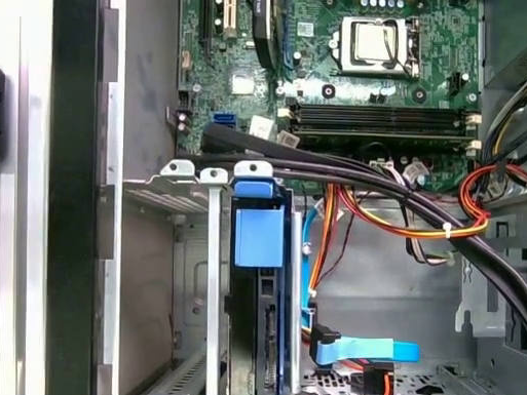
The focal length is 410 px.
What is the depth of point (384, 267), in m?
0.347
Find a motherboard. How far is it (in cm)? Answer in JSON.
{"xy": [370, 81], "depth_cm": 33.1}
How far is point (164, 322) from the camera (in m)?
0.303
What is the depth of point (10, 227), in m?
0.331
